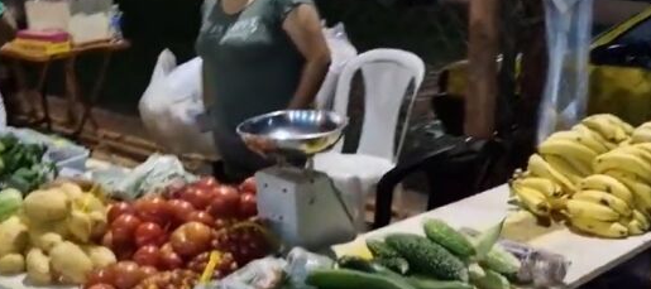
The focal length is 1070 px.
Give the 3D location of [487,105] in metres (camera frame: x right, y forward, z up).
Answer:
(0.64, 4.23, 0.15)

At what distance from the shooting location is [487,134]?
4.24 m

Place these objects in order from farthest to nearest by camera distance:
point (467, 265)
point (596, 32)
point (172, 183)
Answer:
1. point (596, 32)
2. point (172, 183)
3. point (467, 265)

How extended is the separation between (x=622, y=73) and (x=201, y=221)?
2.55 meters

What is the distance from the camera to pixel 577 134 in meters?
3.39

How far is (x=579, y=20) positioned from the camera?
3.92 metres

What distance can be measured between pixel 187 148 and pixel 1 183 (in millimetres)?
2754

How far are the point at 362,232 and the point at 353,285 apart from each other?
1.09 m

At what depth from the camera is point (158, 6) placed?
10991 millimetres

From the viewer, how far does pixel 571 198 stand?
3117 millimetres

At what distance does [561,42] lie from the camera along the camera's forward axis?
3.95 meters

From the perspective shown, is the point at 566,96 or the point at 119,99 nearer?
the point at 566,96

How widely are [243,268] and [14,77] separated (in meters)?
5.35

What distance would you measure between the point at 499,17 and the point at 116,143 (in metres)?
3.82

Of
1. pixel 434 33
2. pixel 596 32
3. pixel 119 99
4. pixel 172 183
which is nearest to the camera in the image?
pixel 172 183

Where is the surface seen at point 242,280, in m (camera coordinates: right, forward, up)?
(-0.18, 2.30, -0.29)

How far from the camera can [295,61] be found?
3.83m

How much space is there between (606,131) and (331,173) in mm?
1219

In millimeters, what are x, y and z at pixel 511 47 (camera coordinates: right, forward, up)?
(724, 4191, 379)

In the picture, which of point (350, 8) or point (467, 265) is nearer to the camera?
point (467, 265)

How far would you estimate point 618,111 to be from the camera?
14.9ft

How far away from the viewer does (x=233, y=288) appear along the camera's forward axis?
226 centimetres

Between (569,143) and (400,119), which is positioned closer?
(569,143)
